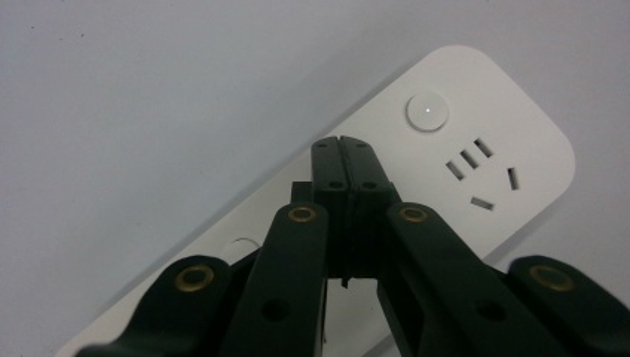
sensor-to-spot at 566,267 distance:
2.5 inches.
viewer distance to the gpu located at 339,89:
Not found.
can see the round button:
True.
